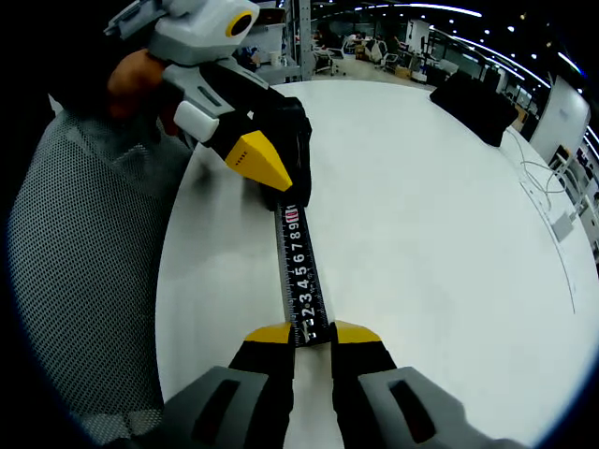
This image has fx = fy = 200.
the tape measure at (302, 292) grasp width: 24 mm
